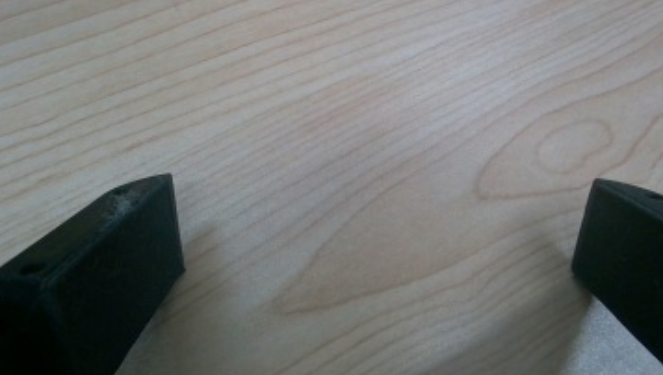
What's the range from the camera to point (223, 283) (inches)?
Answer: 3.8 inches.
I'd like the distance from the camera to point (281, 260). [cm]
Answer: 9.8 centimeters.
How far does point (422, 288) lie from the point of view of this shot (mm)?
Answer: 94 millimeters.
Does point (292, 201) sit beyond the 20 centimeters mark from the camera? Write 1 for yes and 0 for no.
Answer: 0
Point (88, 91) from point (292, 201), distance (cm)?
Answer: 7.1 centimeters.
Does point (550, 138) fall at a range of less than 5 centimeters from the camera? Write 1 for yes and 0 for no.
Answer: 0
